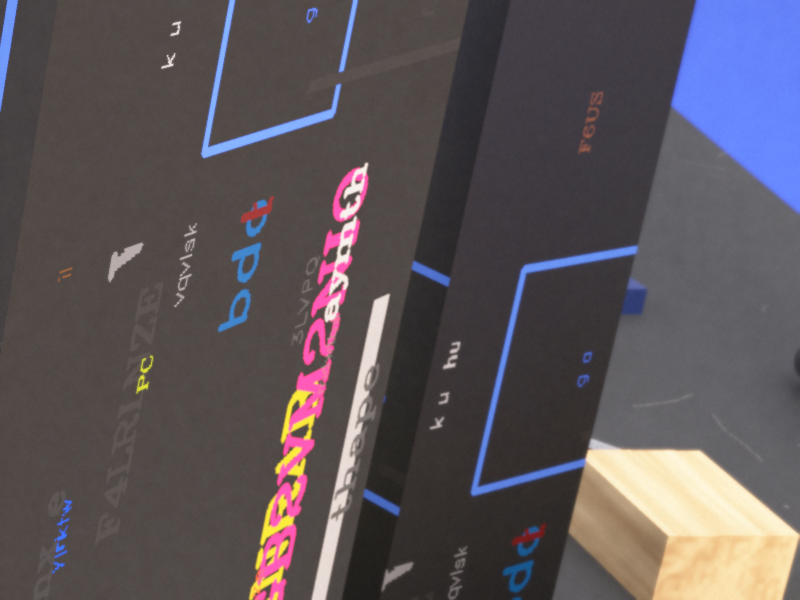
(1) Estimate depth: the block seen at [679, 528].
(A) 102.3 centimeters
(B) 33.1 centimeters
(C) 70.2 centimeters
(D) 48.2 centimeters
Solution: C
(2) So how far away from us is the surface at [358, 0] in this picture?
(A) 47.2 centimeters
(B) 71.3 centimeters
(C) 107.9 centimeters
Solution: A
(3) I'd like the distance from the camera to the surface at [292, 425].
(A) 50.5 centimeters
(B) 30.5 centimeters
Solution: A
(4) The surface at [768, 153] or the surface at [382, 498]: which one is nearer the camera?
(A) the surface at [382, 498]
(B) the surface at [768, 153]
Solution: A
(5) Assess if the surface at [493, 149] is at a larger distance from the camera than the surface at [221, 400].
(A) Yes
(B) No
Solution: A
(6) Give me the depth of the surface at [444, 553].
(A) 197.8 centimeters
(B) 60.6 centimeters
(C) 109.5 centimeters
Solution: B
